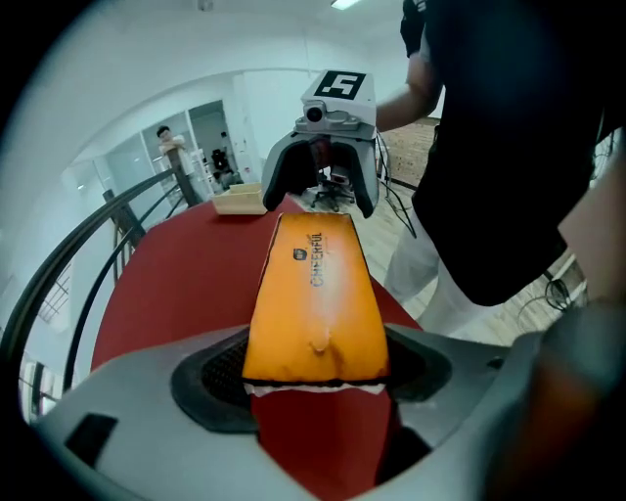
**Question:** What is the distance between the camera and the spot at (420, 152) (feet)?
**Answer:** 8 ft

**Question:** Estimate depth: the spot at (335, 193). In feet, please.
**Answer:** 8 ft

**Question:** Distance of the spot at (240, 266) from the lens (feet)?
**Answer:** 1 ft

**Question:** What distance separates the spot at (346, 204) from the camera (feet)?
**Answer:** 8 ft

